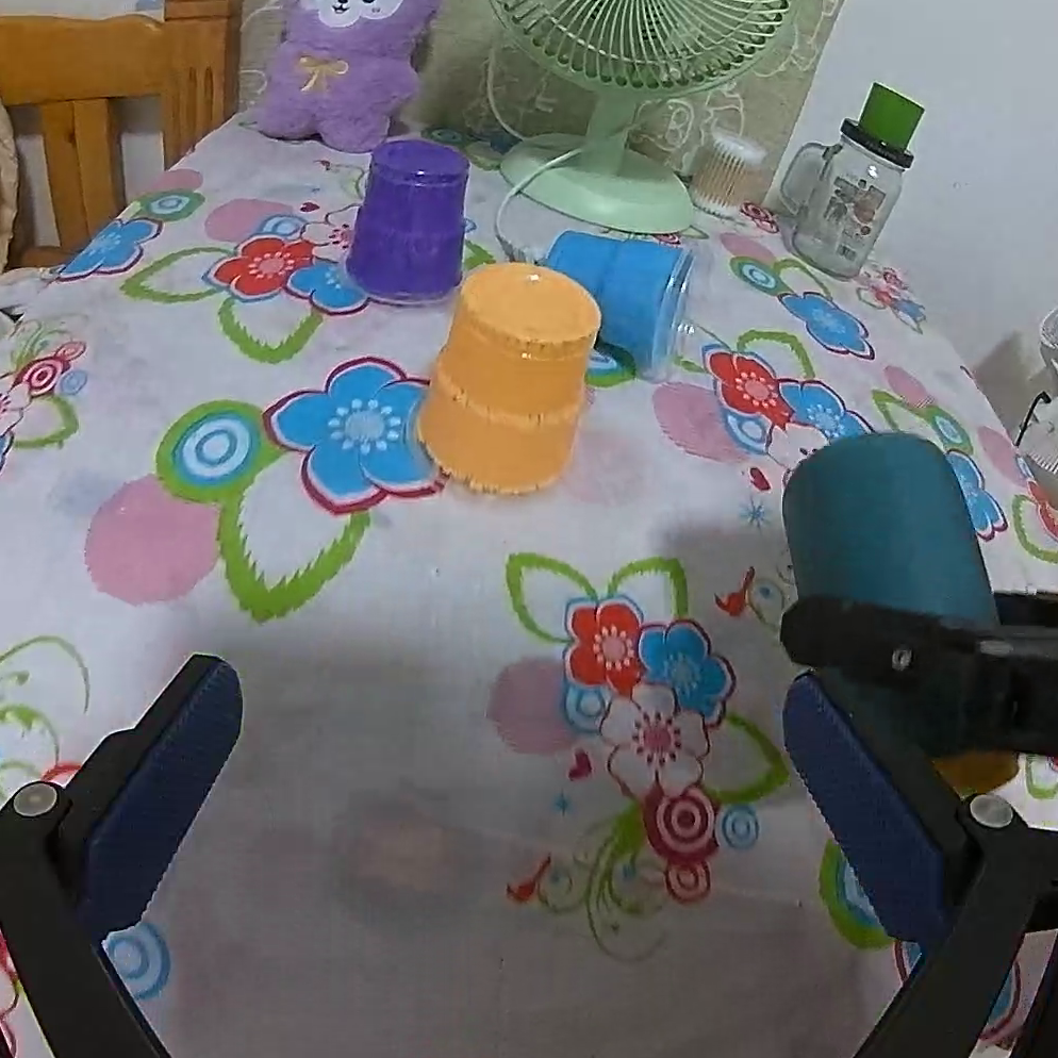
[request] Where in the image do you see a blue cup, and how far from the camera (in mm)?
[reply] (x=624, y=296), 325 mm
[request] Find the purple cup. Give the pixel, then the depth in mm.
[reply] (x=408, y=218), 320 mm
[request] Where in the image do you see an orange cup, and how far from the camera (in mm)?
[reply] (x=509, y=394), 237 mm
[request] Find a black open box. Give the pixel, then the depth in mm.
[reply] not visible
